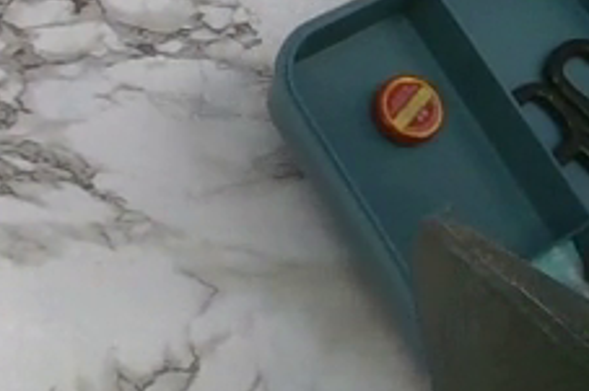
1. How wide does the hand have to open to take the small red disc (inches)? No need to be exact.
Edge to edge, the small red disc spans 1 inch.
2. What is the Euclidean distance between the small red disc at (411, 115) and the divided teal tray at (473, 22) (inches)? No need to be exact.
The estimated distance from the divided teal tray at (473, 22) to the small red disc at (411, 115) is 2 inches.
